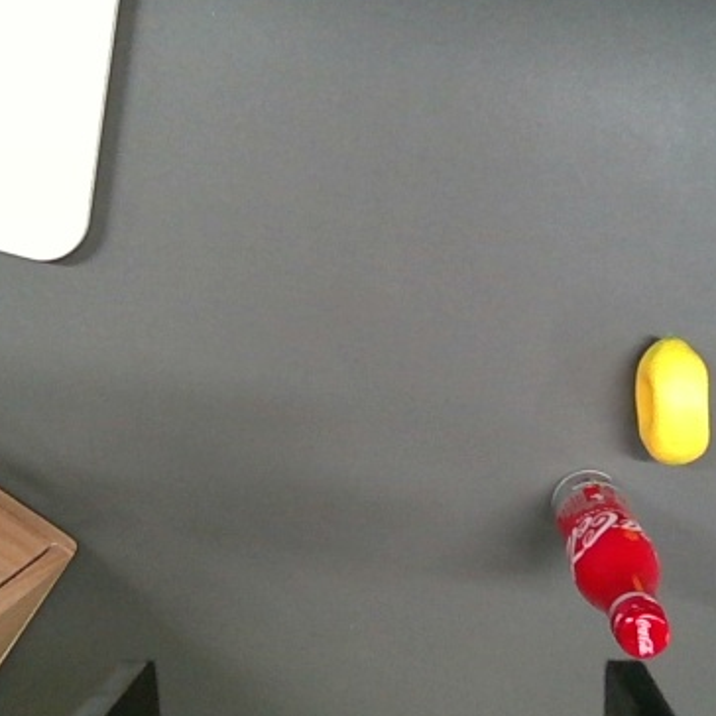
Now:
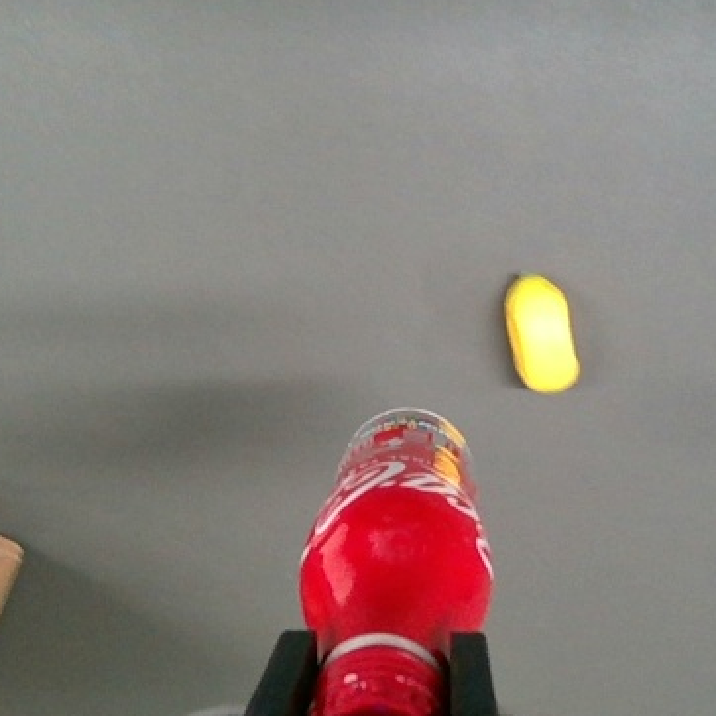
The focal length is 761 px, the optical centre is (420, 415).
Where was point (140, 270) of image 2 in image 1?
[267, 271]
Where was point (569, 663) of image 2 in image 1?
out of view
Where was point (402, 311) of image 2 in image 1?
[527, 357]
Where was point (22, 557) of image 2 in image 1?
[74, 554]
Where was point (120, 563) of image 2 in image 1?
[176, 580]
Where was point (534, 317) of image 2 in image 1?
[672, 380]
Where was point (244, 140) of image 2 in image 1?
[401, 157]
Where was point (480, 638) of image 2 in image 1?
on the gripper
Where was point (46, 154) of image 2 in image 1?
[200, 141]
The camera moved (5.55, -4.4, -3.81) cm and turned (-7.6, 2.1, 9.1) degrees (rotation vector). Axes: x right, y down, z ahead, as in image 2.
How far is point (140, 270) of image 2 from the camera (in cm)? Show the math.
Same point in image 1: (267, 271)
Lens distortion: small
With the camera's turn undone = (267, 271) rotated by (7.6, -2.1, -9.1) degrees = (202, 192)
Parallax in y = 192 - 270 = -78 px
Pixels from centre = 192 - 415 = -223 px
Depth = (focal length × move down - pixels from centre × move ahead) / parallax = (761 × (-4.4) - (-223) × (-3.81)) / (-78) = (-3348.4 - 849.63) / (-78) = -4198.03 / (-78) = 53.8 cm
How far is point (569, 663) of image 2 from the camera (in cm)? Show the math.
Same point in image 1: out of view, so can't triangulate
Depth by eye ≈ 69.7 cm
